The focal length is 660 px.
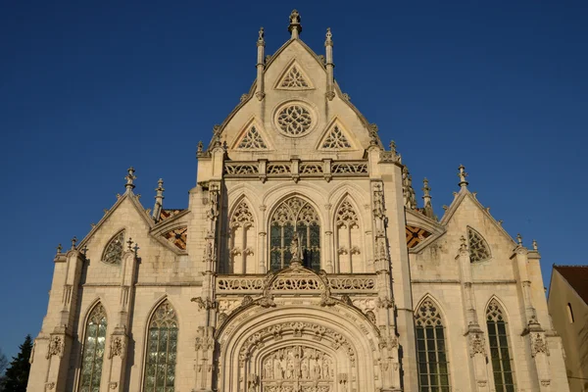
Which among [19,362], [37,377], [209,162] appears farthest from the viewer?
[19,362]

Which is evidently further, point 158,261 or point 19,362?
point 19,362

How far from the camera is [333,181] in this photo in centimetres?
2542

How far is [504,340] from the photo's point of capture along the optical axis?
23.4m

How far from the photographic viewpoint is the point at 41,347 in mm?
22250

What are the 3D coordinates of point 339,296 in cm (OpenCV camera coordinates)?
(156, 343, 2248)

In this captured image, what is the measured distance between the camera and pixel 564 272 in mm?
29125

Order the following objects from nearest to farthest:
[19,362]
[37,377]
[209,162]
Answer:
[37,377]
[209,162]
[19,362]

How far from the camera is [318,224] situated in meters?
25.0

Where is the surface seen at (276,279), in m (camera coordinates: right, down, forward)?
(-0.59, 2.89, 22.69)

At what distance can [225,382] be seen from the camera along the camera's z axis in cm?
2139

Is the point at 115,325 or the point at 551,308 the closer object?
the point at 115,325

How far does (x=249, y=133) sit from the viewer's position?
27.0 metres

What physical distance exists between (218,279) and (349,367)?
536cm

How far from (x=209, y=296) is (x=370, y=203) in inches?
277

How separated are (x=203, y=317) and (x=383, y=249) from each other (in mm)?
6668

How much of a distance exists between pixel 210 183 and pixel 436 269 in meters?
8.99

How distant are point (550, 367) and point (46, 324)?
1733 cm

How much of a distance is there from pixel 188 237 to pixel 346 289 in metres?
6.28

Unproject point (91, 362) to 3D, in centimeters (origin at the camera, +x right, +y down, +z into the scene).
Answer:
(-700, 574, 2278)

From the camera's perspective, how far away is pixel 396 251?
24.0 m

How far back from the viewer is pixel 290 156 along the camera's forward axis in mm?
26266
